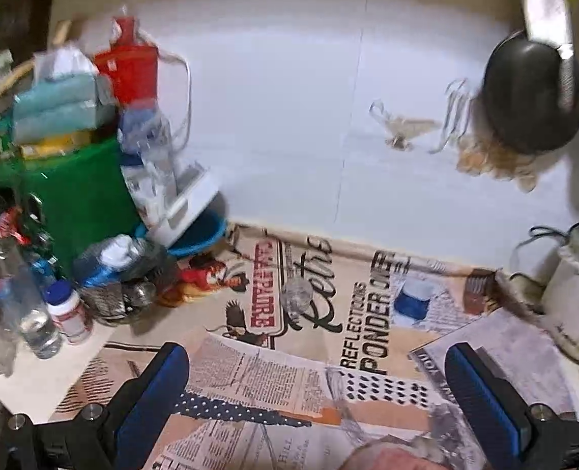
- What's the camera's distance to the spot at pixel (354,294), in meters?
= 0.549
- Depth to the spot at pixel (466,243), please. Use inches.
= 22.7
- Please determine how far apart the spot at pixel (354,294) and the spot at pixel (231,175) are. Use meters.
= 0.346
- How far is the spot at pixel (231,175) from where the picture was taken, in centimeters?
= 64.1
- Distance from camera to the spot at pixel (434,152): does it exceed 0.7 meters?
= no
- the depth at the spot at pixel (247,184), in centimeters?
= 64.2
